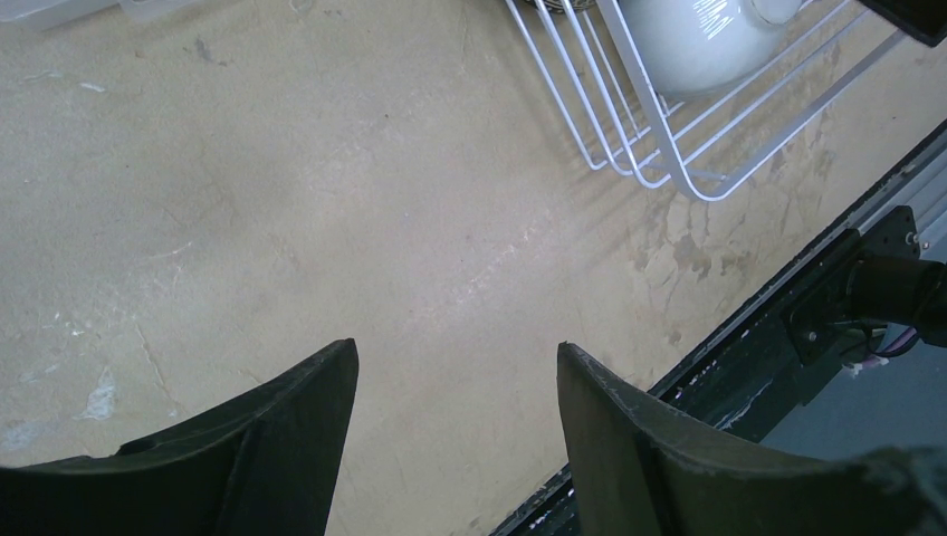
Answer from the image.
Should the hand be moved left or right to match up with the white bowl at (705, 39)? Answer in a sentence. It's right for the white bowl.
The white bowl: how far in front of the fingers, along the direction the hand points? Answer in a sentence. I'd say 21.2 centimeters.
